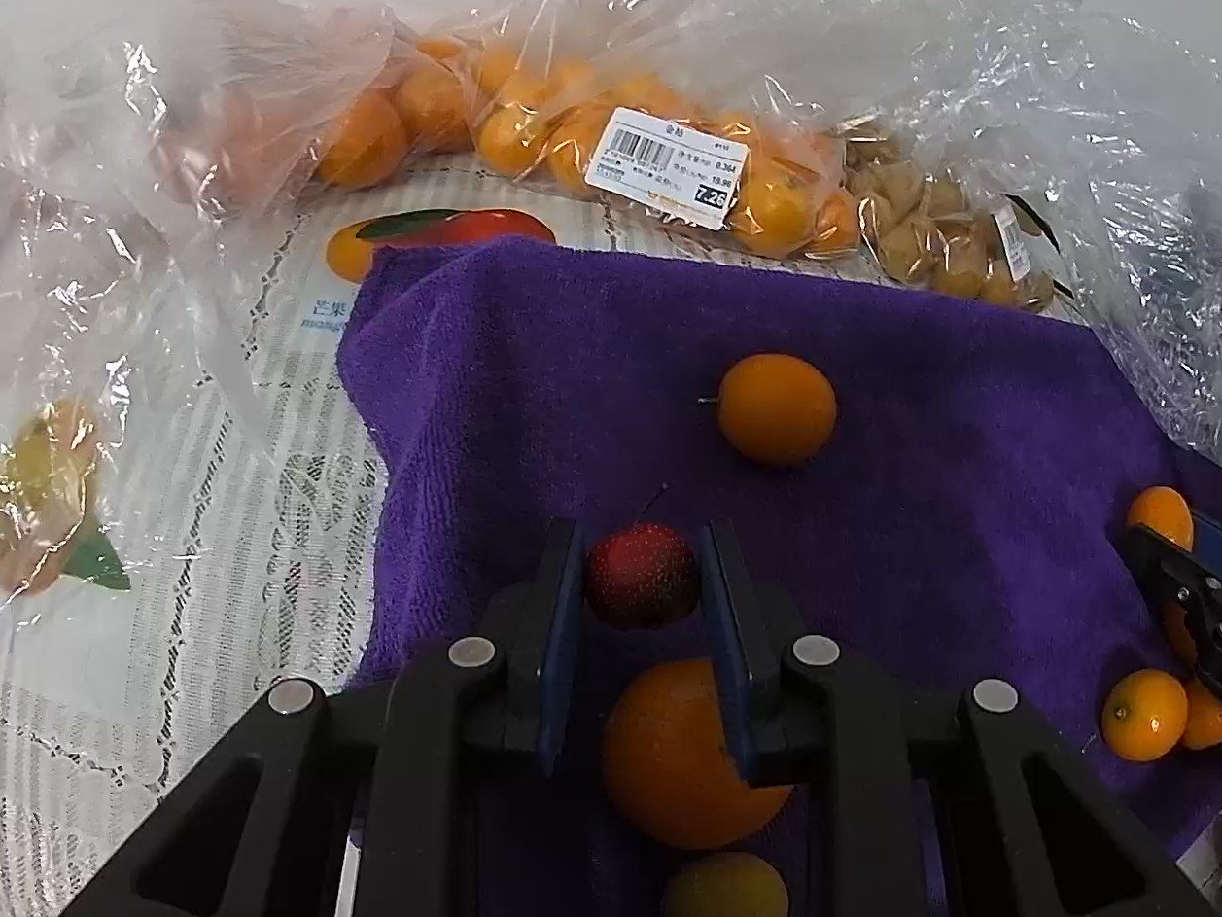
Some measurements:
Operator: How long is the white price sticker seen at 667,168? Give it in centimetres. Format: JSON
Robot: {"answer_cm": 5.8}
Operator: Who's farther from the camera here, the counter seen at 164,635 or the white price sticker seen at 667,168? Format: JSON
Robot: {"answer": "white price sticker"}
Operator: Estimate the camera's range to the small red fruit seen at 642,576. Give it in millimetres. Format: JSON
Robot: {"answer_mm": 108}
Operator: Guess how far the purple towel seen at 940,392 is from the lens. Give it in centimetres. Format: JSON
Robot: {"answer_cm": 20.4}
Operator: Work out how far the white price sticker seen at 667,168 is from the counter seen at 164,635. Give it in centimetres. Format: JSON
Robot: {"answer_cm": 23.1}
